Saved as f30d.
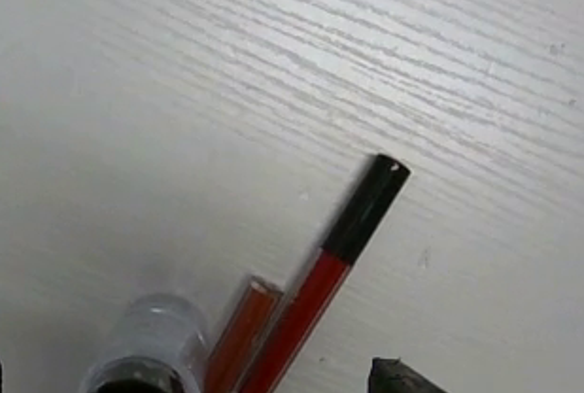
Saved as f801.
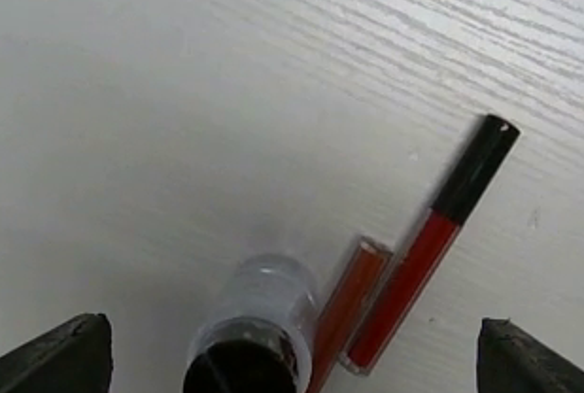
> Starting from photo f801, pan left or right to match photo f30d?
Right.
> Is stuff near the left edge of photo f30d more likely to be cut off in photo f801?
No.
